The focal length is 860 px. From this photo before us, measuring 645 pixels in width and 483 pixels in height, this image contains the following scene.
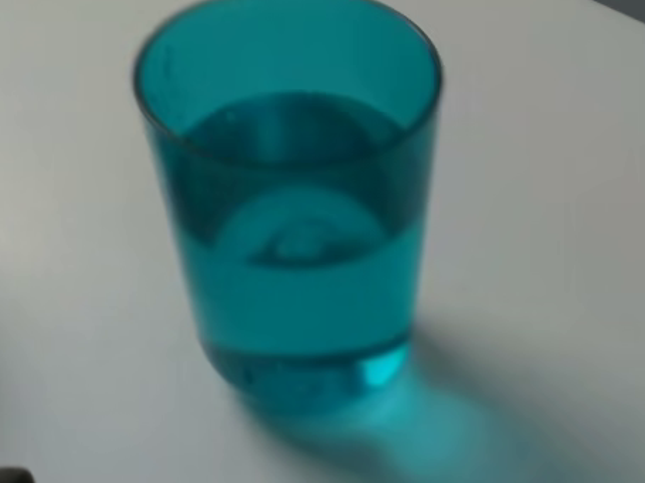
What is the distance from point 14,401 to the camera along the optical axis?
24.9 centimetres

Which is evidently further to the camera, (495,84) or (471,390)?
(495,84)

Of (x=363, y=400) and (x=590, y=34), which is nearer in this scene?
(x=363, y=400)

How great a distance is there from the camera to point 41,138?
0.330 m

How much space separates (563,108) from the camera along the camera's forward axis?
33.8 cm

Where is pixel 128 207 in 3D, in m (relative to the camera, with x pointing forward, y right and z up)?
(0.304, -0.067, 0.012)

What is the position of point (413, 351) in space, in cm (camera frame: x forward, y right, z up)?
(26.0, 2.8, -3.4)

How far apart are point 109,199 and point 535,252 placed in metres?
0.148

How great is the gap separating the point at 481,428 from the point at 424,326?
38mm

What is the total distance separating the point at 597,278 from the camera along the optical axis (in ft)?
0.928

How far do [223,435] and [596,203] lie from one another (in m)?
0.155

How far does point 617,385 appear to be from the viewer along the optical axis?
256 mm

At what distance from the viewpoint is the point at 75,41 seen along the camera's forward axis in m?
0.371

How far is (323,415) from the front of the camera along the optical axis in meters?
0.244

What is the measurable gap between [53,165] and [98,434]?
118 mm

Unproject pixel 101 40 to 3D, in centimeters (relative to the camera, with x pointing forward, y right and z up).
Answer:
(37.2, -9.2, 8.4)

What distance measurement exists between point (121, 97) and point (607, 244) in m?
0.192

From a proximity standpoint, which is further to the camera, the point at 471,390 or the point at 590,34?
the point at 590,34

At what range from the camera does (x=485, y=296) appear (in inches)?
10.93

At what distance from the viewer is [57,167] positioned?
1.045 ft

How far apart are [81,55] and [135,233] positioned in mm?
106
